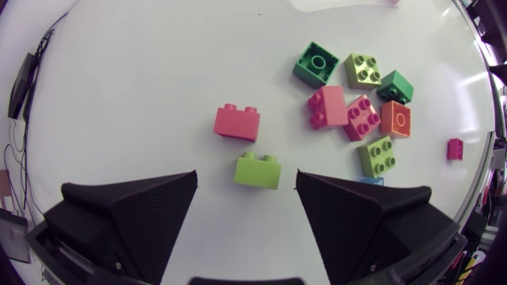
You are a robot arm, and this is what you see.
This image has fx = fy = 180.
From the camera's view, which of the two is not the rightmost: the green brick at pixel x=257, y=172 or the lime brick at pixel x=375, y=153?
the green brick
If columns are counted from the image's right edge, is the lime brick at pixel x=375, y=153's column number minus the green brick at pixel x=257, y=172's positive or negative?
negative
